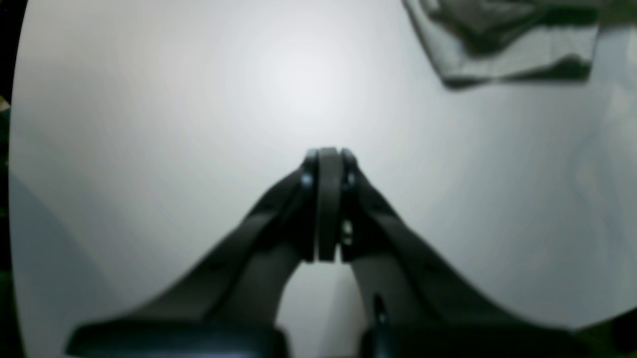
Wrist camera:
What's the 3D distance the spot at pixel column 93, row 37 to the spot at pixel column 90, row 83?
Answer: 0.050m
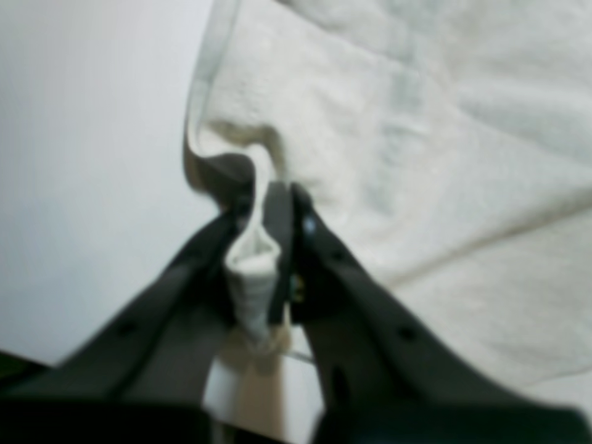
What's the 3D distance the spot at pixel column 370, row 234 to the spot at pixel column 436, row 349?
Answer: 0.075m
